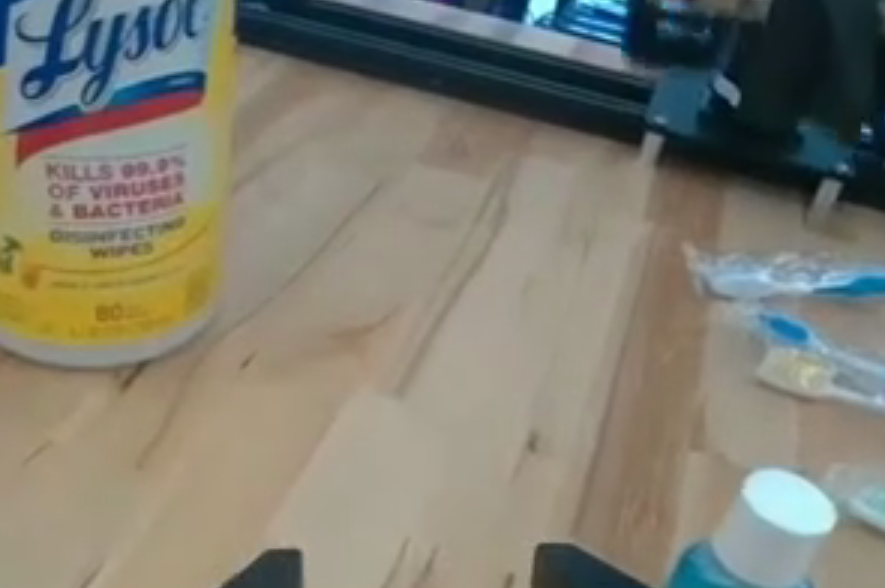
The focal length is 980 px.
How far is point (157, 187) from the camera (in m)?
0.34
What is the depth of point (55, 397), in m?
0.37
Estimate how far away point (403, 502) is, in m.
0.34
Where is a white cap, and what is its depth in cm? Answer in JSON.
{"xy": [784, 514], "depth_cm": 22.9}
